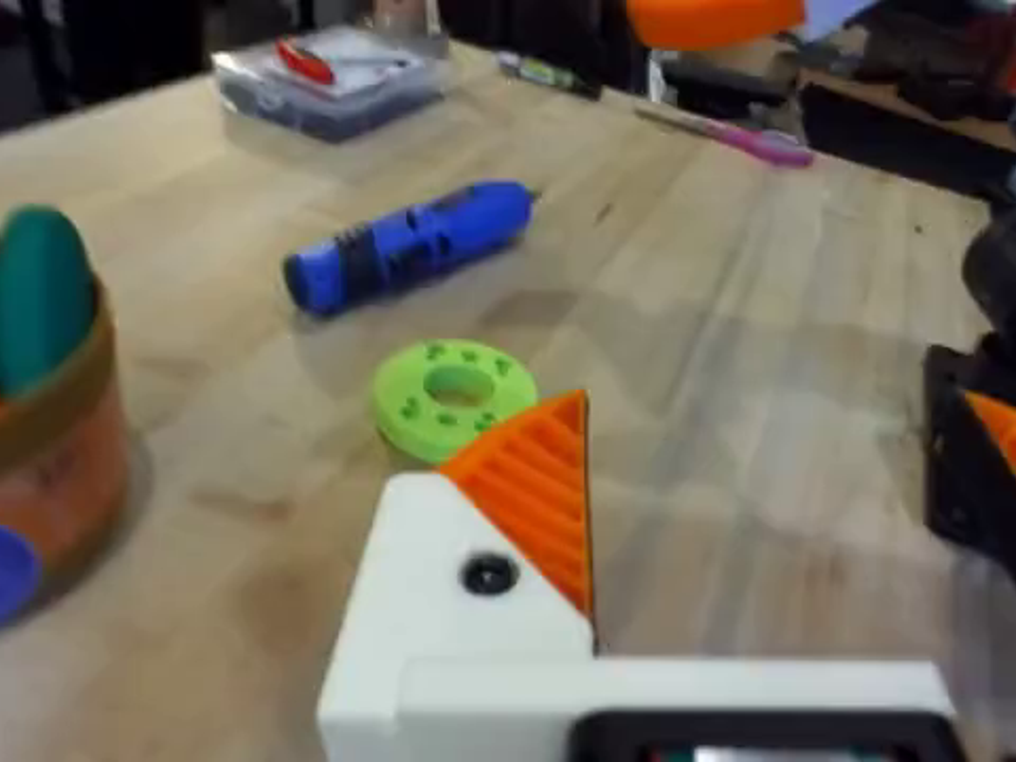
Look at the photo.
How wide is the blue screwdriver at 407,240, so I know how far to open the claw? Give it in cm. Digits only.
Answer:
4.9
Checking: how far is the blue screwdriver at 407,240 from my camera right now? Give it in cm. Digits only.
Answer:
50.3
